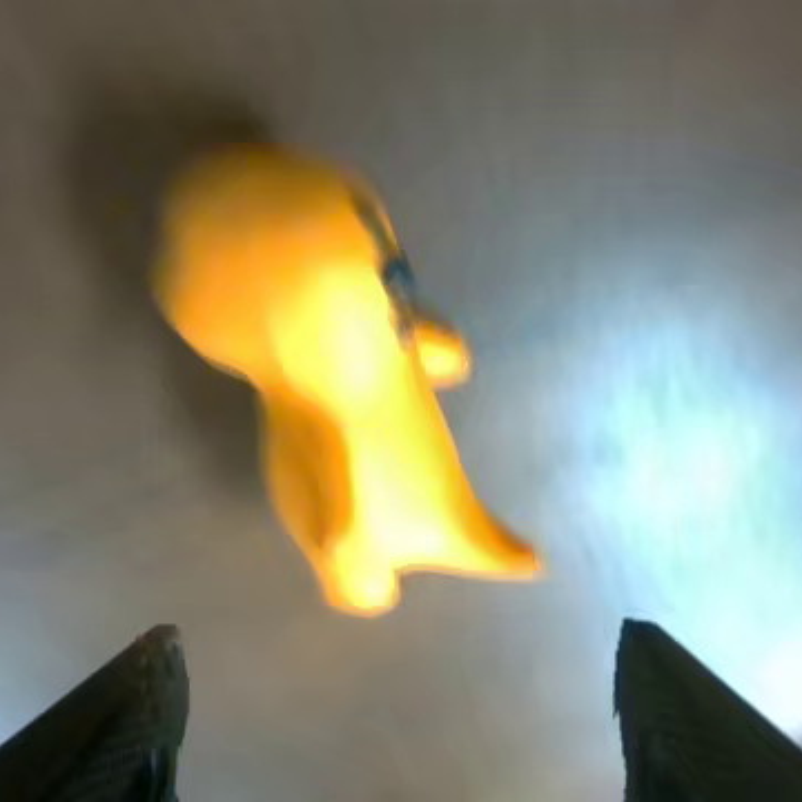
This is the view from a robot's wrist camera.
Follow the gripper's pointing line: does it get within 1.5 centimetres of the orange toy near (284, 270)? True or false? false
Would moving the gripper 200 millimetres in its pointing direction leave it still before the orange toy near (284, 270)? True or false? false
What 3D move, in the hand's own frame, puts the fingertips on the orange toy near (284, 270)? 2.7 centimetres left, then 2.3 centimetres up, then 11.5 centimetres forward
